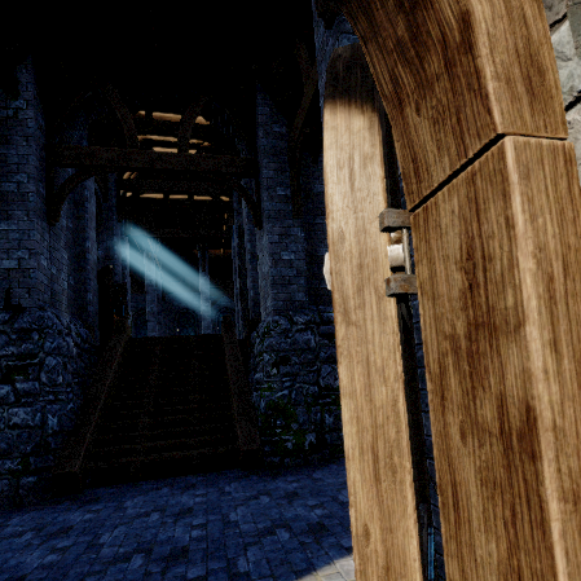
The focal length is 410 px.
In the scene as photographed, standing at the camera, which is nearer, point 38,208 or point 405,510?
point 405,510

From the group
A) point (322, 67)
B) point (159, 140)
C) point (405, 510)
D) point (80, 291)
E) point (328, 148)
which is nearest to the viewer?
point (405, 510)

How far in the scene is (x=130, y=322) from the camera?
59.4ft

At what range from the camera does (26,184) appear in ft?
28.5

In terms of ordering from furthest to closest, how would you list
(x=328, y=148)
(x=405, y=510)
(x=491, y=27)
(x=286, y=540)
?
(x=286, y=540) → (x=328, y=148) → (x=405, y=510) → (x=491, y=27)

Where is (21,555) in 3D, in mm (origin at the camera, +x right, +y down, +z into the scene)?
(-2966, 2963, 4536)

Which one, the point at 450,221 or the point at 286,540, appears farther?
the point at 286,540

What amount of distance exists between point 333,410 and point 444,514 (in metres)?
7.63

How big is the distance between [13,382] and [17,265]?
86.0 inches

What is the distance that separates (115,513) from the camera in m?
5.82

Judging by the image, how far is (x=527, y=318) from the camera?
76cm

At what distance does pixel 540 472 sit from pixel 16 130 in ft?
34.4

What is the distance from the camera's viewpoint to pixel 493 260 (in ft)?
2.81

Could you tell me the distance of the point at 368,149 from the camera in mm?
1385

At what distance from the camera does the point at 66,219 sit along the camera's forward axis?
11597 millimetres

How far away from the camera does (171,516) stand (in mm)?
5375

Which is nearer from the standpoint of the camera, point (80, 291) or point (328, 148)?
point (328, 148)

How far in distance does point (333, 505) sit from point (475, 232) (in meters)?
5.19

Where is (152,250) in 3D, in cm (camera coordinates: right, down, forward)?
(-783, -211, 2511)

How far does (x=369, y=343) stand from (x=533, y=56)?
785 mm

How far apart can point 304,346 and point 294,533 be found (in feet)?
15.2

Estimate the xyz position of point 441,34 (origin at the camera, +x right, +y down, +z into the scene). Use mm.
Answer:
(350, -573, 990)

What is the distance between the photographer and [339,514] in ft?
15.7
